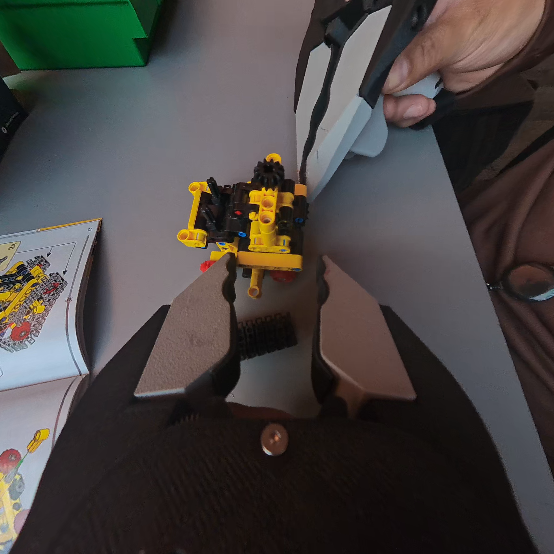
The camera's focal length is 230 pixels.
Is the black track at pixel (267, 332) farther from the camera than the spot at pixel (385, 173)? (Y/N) N
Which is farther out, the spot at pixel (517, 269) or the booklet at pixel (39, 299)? the spot at pixel (517, 269)
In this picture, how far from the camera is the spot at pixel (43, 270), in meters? 0.16 meters
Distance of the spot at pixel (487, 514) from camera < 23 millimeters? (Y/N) N
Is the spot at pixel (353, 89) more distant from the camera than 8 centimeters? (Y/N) Y
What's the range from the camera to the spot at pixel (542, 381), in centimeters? 19 centimeters
